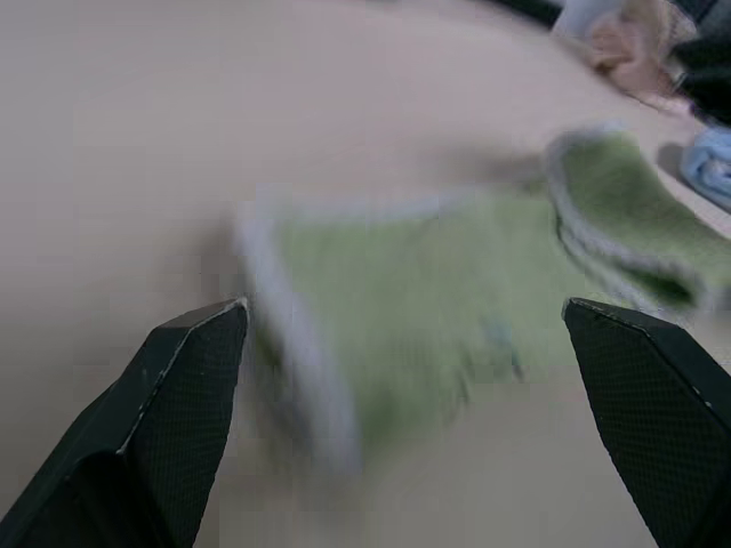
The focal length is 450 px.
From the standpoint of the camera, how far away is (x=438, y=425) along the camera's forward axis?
143mm

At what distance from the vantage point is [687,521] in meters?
0.064

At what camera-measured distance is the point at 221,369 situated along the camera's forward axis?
8.5 cm

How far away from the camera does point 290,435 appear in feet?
0.413

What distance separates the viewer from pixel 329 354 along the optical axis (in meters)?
0.147

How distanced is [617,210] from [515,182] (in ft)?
0.208

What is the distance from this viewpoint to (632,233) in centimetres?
26.3

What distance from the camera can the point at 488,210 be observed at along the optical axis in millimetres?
245

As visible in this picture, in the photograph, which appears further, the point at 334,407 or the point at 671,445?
the point at 334,407

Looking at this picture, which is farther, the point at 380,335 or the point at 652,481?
the point at 380,335

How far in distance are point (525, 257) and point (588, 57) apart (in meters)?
0.569

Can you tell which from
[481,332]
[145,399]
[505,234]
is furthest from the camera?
[505,234]

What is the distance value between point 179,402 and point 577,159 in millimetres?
282

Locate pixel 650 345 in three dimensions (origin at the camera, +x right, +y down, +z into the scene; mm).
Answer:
(46, 11, 72)

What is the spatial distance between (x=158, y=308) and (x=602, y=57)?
701mm

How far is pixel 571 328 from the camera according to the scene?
0.328 feet

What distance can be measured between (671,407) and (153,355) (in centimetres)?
7.8

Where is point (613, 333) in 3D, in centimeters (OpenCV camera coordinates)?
(4.6, 1.0, 8.3)

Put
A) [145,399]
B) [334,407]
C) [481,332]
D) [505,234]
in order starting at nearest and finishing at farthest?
[145,399], [334,407], [481,332], [505,234]

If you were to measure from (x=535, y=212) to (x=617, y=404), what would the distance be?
197mm

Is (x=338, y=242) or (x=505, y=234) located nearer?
(x=338, y=242)

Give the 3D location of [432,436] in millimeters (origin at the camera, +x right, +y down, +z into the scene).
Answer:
(21, 49, 140)

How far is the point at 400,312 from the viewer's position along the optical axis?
172 millimetres
